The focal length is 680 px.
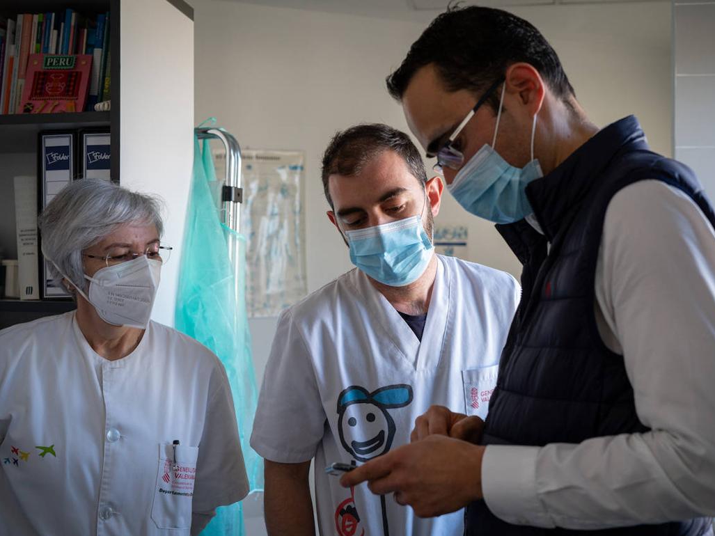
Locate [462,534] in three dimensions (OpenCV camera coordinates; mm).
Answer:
(220, 558, 1411)

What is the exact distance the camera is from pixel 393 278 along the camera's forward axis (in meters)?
1.47

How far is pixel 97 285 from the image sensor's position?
5.27ft

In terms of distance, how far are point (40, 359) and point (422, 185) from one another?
3.19ft

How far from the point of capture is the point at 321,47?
134 inches

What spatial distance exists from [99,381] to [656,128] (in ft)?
10.4

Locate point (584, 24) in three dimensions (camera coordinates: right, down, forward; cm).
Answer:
(114, -123, 339)

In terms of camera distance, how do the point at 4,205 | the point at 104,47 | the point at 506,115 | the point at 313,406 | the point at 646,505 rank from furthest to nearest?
the point at 4,205 → the point at 104,47 → the point at 313,406 → the point at 506,115 → the point at 646,505

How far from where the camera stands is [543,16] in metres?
3.30

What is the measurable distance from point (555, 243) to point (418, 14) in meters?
2.79

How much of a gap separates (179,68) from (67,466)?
1201 mm

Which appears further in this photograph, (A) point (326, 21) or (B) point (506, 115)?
(A) point (326, 21)

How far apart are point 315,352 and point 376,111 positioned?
2.25 m

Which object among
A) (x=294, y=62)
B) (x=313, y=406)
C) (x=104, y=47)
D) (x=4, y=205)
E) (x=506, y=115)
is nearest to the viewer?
(x=506, y=115)

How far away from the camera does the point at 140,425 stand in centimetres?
158

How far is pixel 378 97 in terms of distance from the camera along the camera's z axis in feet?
11.3

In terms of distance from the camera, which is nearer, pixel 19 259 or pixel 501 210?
pixel 501 210

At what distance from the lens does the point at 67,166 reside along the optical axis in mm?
1799

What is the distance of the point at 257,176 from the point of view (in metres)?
3.36

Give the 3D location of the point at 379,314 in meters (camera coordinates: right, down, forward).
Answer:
(0.05, 0.10, 1.50)

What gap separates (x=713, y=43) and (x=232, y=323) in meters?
2.01

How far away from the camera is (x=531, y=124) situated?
0.93 meters
